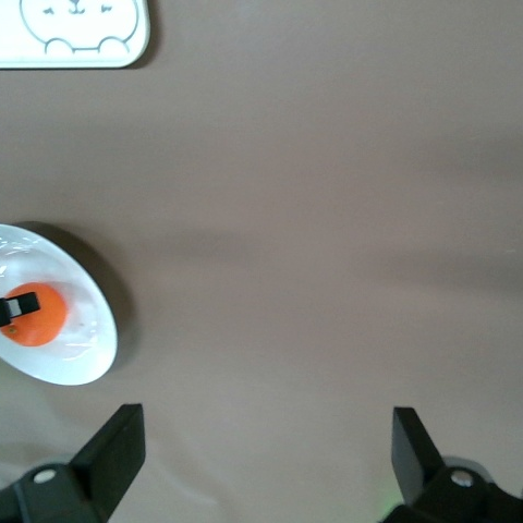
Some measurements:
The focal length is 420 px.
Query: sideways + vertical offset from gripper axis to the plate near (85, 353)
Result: Shift 25.5 cm to the left and 9.5 cm down.
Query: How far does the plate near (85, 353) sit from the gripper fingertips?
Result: It measures 44.8 cm.
